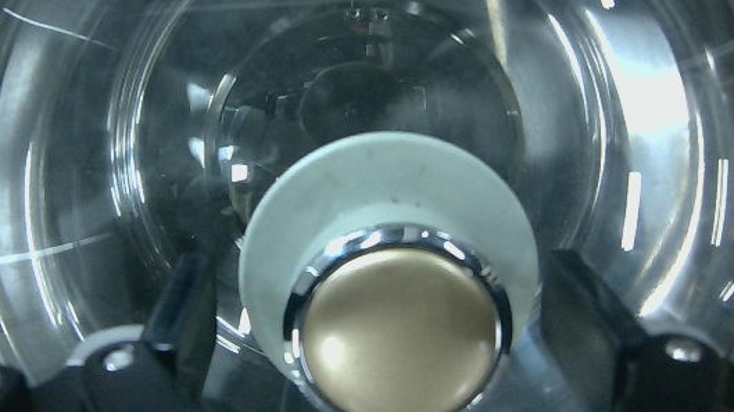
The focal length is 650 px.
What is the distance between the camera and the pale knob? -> 12.0 cm.
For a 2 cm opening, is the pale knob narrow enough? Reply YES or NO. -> NO.
